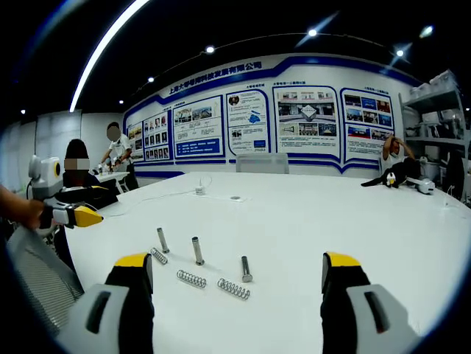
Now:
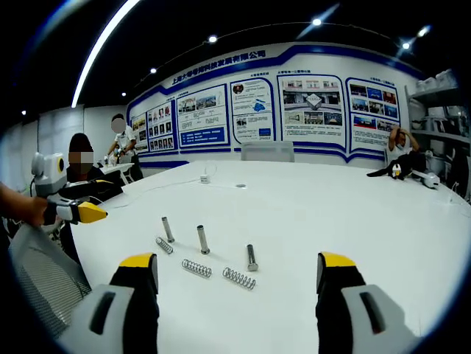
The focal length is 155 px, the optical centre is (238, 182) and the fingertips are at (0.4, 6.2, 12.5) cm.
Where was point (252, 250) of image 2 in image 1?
[246, 262]
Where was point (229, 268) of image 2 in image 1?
[224, 279]
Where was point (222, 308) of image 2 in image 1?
[217, 318]
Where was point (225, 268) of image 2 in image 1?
[220, 279]
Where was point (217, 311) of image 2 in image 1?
[212, 321]
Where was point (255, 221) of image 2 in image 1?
[249, 233]
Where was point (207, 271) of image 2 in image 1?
[201, 281]
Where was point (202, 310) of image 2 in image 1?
[197, 319]
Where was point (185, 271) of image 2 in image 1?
[180, 281]
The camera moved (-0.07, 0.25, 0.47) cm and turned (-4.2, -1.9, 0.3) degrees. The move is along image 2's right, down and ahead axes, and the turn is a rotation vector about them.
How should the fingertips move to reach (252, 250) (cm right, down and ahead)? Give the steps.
In image 1: (246, 262)
Lens distortion: small
Corrected for the turn = (246, 262) rotated by (4.2, 1.9, -0.3) degrees = (251, 248)
Shift in y = 248 - 250 = -2 px, too small to triangulate
Estimated depth ≈ 25.1 cm
Right of the camera ≈ 2.5 cm
Down from the camera ≈ 11.8 cm
Offset = (right, down, depth) - fingertips = (2.5, 11.8, 25.1) - (0.4, 6.2, 12.5) = (2.1, 5.6, 12.6) cm
Is that point where the fingertips would close? no
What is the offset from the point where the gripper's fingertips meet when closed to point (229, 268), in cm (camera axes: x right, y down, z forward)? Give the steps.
In image 1: (224, 279)
Lens distortion: too large to triangulate
Estimated depth ≈ 21.4 cm
Right of the camera ≈ -1.3 cm
Down from the camera ≈ 13.3 cm
Offset = (right, down, depth) - fingertips = (-1.3, 13.3, 21.4) - (0.4, 6.2, 12.5) = (-1.7, 7.1, 8.9) cm
Is that point where the fingertips would close? no
